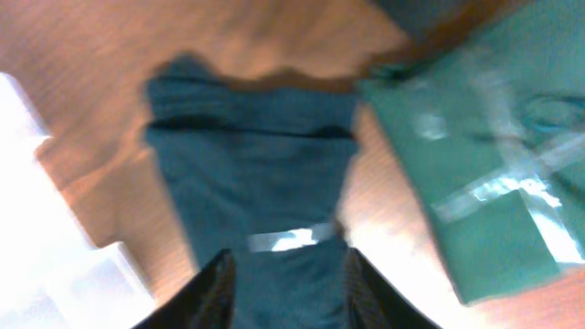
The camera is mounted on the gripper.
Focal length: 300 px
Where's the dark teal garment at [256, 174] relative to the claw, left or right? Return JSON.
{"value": "left"}
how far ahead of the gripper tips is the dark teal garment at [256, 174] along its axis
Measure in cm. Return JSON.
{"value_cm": 13.1}
